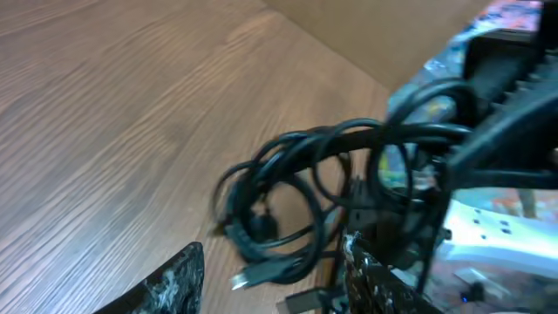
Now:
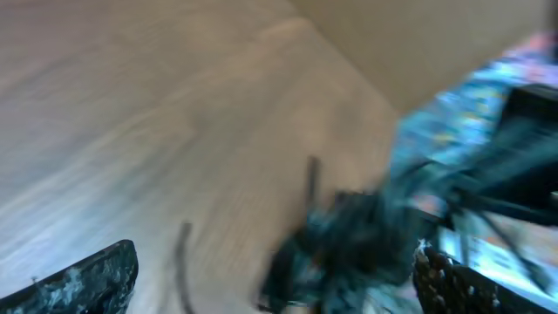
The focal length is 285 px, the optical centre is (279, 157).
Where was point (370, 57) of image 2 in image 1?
[349, 37]
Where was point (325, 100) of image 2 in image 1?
[308, 90]
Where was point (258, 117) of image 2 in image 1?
[239, 119]
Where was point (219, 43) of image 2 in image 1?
[188, 51]
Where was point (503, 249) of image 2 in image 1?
[507, 216]
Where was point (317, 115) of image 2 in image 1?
[302, 107]
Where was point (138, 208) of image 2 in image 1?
[124, 235]
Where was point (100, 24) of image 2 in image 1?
[61, 54]
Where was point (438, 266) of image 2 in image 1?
on the gripper
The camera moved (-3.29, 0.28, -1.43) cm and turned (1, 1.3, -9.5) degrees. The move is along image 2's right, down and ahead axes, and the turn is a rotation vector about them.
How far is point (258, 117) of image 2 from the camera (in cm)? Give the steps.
In image 1: (239, 119)
Lens distortion: small
Without the rotation = (239, 119) rotated by (-1, -1.3, 9.5) degrees = (239, 117)
Parallax in x = 239 - 258 = -19 px
Pixels from centre = 239 - 279 = -40 px
Depth = (focal length · move right - pixels from centre · move ahead) / parallax = (285 · (-3.29) - (-40) · (-1.43)) / (-19) = (-937.65 - 57.2) / (-19) = -994.85 / (-19) = 52.4 cm
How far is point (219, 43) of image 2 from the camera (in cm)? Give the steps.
In image 1: (188, 51)
Lens distortion: small
Without the rotation = (188, 51) rotated by (-1, -1.3, 9.5) degrees = (200, 42)
Parallax in x = 200 - 219 = -19 px
Pixels from centre = 200 - 279 = -79 px
Depth = (focal length · move right - pixels from centre · move ahead) / parallax = (285 · (-3.29) - (-79) · (-1.43)) / (-19) = (-937.65 - 112.97) / (-19) = -1050.62 / (-19) = 55.3 cm
